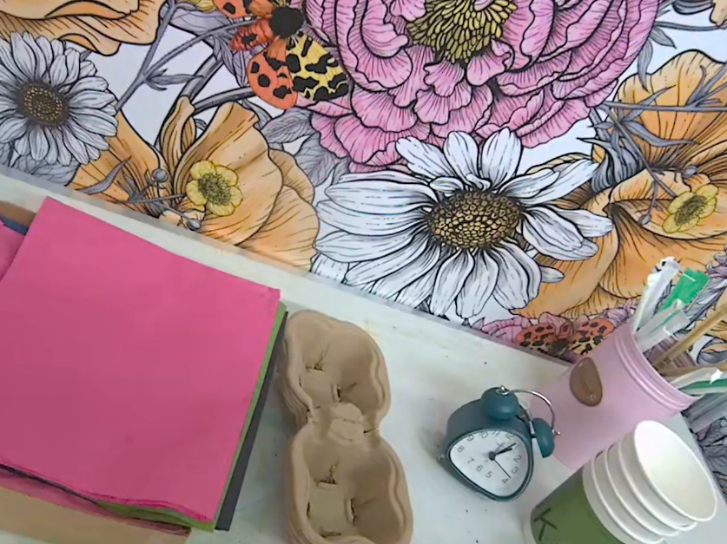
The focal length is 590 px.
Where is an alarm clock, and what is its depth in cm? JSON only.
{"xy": [493, 430], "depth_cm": 55.4}
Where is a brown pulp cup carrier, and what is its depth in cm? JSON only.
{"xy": [349, 495], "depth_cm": 49.7}
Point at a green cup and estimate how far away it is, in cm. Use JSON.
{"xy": [575, 539], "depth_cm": 54.4}
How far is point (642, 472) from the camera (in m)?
0.48
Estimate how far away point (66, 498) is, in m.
0.36
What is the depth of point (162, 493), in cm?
36.7
